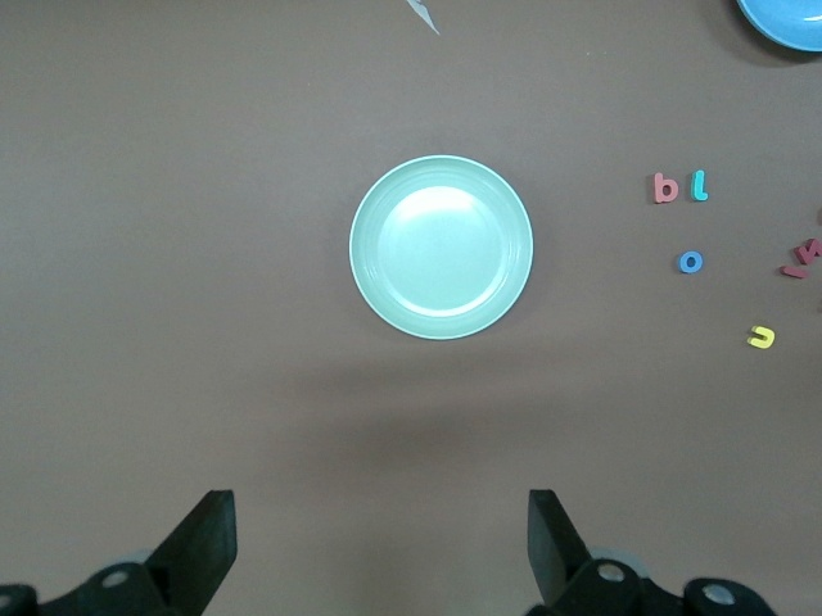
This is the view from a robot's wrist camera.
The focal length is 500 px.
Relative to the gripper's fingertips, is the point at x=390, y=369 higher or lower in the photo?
higher
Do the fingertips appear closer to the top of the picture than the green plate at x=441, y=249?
no
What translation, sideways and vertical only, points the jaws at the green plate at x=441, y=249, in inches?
1.5 in to the right and 3.9 in up
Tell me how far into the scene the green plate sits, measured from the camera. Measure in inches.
21.9 in
